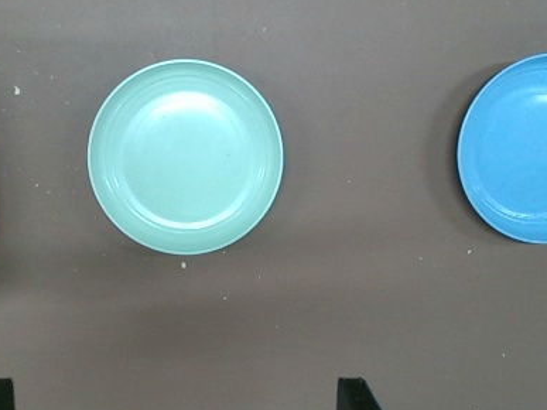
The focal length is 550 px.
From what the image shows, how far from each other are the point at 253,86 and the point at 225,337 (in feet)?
0.894

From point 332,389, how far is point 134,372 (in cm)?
22.2

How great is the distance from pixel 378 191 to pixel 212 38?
0.238m

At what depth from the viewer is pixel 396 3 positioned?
0.571 metres

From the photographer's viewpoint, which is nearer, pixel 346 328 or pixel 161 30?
pixel 161 30

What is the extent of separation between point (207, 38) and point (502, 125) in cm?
32.0

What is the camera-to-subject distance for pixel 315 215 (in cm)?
59.7

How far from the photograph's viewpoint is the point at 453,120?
23.53 inches

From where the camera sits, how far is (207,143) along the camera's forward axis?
1.845 ft

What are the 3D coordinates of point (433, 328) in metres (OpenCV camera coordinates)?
(0.175, 0.136, 0.635)

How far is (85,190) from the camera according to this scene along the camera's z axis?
1.839 ft

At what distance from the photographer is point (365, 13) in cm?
56.8

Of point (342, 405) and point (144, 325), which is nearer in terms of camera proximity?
point (342, 405)

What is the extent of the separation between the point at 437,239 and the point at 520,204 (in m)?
0.093

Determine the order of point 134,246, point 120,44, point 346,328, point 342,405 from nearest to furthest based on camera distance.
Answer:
1. point 342,405
2. point 120,44
3. point 134,246
4. point 346,328

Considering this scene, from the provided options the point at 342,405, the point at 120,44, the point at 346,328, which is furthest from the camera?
the point at 346,328

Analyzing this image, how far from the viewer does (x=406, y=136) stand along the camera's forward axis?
594mm

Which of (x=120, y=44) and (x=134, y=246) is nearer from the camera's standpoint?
(x=120, y=44)

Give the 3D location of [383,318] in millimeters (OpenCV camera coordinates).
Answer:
(120, 125, 626)

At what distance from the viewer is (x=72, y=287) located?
57.6cm

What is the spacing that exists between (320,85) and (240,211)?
0.155m

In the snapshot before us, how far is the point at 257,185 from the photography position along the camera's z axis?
569 mm

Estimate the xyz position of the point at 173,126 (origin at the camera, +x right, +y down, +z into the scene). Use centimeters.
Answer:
(-10.4, -8.1, 55.5)
